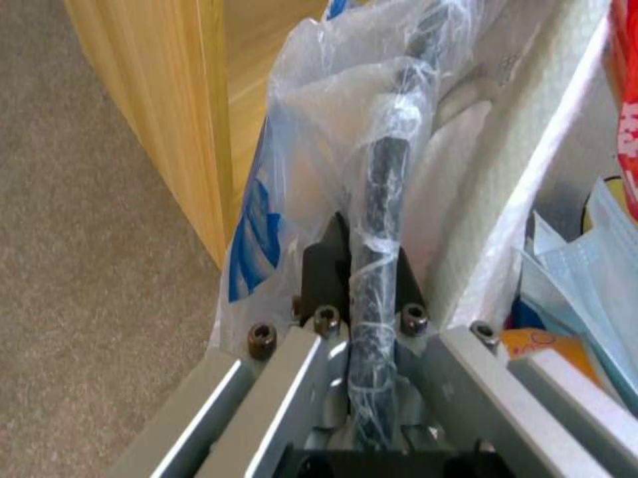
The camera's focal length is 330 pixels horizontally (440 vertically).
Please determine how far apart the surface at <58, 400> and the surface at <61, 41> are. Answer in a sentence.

It's about 16.7 inches.

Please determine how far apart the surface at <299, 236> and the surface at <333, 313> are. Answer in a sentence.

It's about 2.2 inches.

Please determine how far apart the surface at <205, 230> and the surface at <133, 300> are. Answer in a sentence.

It's about 4.3 inches.

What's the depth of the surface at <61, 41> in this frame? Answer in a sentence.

It's roughly 20.3 inches from the lens.

